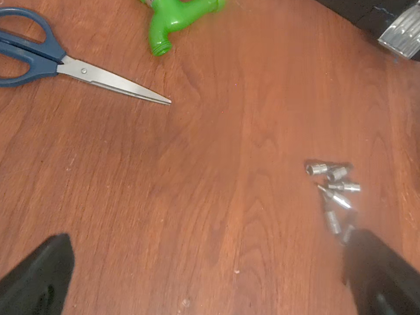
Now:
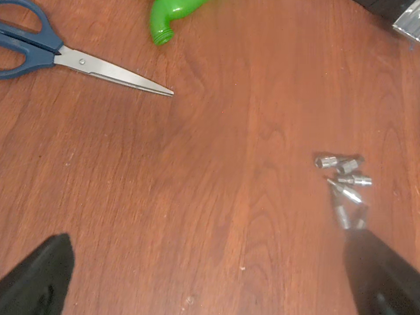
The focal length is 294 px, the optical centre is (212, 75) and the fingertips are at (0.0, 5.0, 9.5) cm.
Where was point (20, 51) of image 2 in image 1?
[25, 60]
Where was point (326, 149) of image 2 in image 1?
[316, 156]
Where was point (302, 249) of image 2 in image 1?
[294, 253]
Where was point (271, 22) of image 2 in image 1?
[264, 35]
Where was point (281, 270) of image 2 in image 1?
[274, 273]
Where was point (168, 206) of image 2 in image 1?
[165, 211]
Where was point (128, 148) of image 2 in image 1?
[126, 154]
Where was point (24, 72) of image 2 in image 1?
[28, 81]
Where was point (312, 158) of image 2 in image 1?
[303, 165]
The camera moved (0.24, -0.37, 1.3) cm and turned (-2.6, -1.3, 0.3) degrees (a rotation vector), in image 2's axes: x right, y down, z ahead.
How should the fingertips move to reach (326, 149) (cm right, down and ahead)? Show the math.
In image 1: (316, 156)
Lens distortion: small
Without the rotation = (316, 156) rotated by (2.6, 1.3, -0.3) degrees = (323, 142)
Shift in y = 142 - 149 = -7 px, too small to triangulate
Depth ≈ 28.7 cm
Right of the camera ≈ 11.1 cm
Down from the camera ≈ 6.7 cm
From the fingertips = (right, down, depth) - fingertips = (11.1, 6.7, 28.7) - (0.0, 5.0, 9.5) = (11.1, 1.7, 19.2) cm
Is that point where the fingertips would close? no
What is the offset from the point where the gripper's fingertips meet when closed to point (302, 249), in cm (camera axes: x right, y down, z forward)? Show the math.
In image 1: (294, 253)
Lens distortion: small
Without the rotation = (294, 253) rotated by (2.6, 1.3, -0.3) degrees = (300, 236)
Shift in y = 236 - 249 = -13 px
Pixels from centre = 236 - 75 = 161 px
Depth = (focal length · move down - pixels from centre · move ahead) / shift = (294 · (-0.37) - 161 · 1.3) / (-13) = (-108.78 - 209.3) / (-13) = -318.08 / (-13) = 24.5 cm
Right of the camera ≈ 7.5 cm
Down from the camera ≈ 13.6 cm
From the fingertips = (right, down, depth) - fingertips = (7.5, 13.6, 24.5) - (0.0, 5.0, 9.5) = (7.5, 8.6, 15.0) cm
Is that point where the fingertips would close? no
